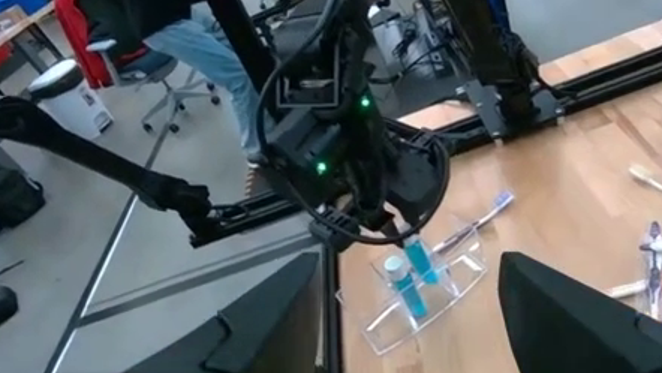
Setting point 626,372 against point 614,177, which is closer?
point 626,372

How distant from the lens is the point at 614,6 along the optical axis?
2665 mm

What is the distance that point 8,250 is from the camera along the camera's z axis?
3.419 metres

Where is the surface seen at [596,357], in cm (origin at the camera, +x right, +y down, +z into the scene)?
(3.9, 2.5, 6.7)

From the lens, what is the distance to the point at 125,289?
2.483 m

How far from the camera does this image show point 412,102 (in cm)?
233.6

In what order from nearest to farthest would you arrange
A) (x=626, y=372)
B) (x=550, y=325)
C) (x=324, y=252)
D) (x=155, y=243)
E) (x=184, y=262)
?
(x=626, y=372) → (x=550, y=325) → (x=324, y=252) → (x=184, y=262) → (x=155, y=243)

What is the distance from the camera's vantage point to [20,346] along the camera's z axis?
2479 mm

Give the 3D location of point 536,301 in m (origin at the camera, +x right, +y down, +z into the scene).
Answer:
(0.037, 0.021, 0.085)

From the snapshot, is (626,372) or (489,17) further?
(489,17)

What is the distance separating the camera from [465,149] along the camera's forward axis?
0.825m

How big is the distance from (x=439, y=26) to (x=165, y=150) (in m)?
2.141

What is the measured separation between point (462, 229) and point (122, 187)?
126.19 inches

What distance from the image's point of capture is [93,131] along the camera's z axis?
4343 millimetres

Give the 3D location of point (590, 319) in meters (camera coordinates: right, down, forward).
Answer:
(0.040, 0.020, 0.071)

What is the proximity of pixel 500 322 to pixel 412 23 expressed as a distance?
9.215 ft

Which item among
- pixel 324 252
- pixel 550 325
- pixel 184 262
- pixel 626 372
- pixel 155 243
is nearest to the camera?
pixel 626 372

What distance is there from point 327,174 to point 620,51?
0.731 m

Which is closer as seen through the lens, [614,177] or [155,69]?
[614,177]

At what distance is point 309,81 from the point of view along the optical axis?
0.439 m

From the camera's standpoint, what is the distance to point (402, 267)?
0.566 m

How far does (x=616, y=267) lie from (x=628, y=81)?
0.387 meters

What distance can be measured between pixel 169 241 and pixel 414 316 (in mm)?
2272
